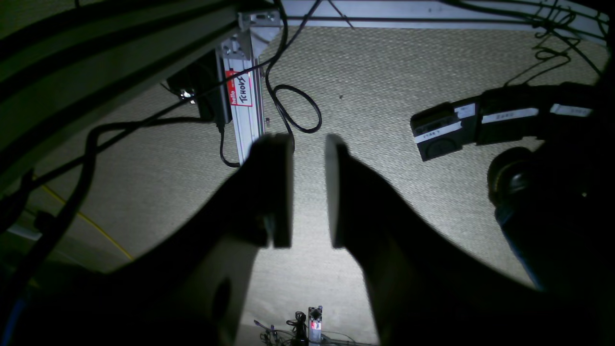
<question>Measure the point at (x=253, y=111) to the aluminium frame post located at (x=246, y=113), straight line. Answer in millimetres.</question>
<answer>Approximately 18mm.</answer>
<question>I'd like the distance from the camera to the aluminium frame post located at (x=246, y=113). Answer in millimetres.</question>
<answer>Approximately 670mm.</answer>
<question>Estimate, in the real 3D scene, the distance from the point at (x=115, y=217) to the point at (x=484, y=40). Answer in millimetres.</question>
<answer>Approximately 1500mm.</answer>
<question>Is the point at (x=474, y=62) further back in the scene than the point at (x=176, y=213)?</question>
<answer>No.</answer>
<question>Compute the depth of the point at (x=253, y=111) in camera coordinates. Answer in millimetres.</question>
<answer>Approximately 669mm.</answer>
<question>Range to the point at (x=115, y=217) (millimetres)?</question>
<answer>Approximately 1180mm.</answer>
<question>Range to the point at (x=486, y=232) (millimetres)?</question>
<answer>Approximately 1005mm.</answer>
